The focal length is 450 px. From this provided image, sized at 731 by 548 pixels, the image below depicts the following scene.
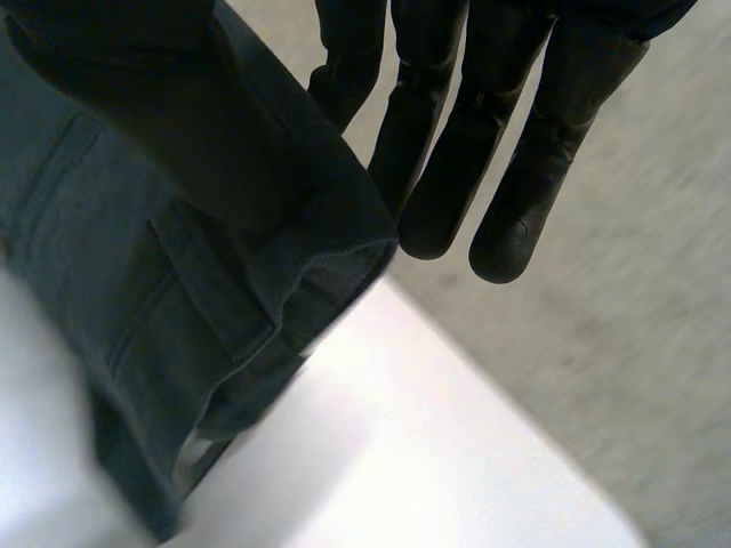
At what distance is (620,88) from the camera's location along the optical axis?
575mm

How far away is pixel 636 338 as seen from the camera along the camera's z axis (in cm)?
60.0

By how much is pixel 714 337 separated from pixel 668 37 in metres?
0.379

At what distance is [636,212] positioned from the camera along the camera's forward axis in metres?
0.584

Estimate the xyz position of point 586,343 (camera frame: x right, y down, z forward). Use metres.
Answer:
(0.316, 0.102, 0.628)

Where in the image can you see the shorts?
(137, 296)

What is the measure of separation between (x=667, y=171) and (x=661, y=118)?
0.222 ft

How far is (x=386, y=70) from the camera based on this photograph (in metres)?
0.702

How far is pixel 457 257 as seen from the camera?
0.691 meters

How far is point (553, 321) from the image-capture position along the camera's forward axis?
64.3 centimetres

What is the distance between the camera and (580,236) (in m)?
0.615

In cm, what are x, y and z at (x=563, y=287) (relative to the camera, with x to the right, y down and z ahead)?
(28.5, 2.4, 63.2)

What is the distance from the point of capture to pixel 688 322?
1.882 ft

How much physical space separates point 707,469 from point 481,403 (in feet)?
0.972

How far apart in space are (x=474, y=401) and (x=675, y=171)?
1.295 feet
